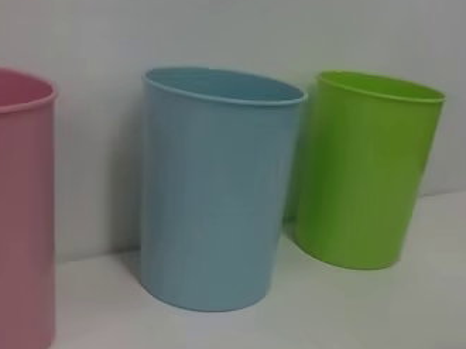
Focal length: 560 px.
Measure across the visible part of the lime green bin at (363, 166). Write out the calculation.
True span ≈ 25.3 cm
Edge pixels: (331, 265), (382, 77)
Span in pixels = √((382 - 331)² + (265 - 77)²) = 195 px
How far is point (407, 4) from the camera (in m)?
0.740
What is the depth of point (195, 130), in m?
0.467
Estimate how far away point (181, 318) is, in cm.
53.9
